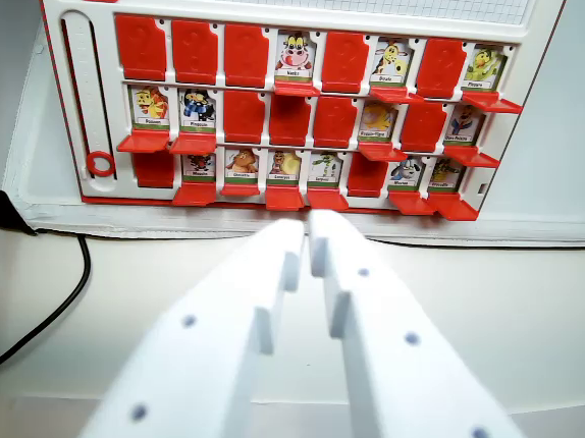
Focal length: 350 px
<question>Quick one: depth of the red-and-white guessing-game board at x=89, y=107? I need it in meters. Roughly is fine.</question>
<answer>0.23 m</answer>
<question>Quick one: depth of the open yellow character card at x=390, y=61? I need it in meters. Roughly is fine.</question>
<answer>0.23 m</answer>
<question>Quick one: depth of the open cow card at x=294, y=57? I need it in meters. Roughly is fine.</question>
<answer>0.23 m</answer>
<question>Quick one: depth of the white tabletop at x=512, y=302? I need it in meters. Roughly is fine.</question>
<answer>0.29 m</answer>
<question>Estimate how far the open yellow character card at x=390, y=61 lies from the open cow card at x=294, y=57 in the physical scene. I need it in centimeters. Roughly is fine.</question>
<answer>6 cm</answer>
